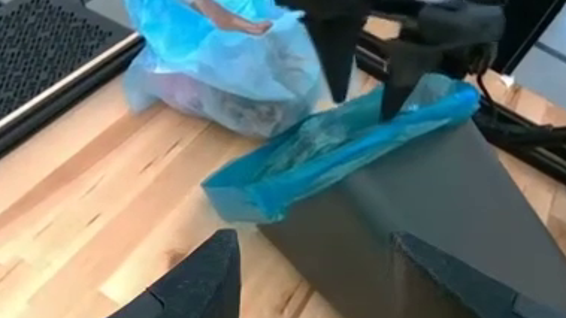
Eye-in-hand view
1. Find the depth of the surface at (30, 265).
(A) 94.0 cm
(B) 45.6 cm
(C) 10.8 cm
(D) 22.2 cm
B
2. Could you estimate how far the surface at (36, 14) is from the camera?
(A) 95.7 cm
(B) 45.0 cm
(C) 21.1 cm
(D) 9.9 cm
A
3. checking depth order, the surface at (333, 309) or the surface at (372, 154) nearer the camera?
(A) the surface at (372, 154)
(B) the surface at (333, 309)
A
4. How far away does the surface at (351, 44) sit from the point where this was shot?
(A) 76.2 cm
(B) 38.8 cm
B
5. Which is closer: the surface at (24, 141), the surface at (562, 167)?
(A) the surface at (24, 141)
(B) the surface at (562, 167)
A
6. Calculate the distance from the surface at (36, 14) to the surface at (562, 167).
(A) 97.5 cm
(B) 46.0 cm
A
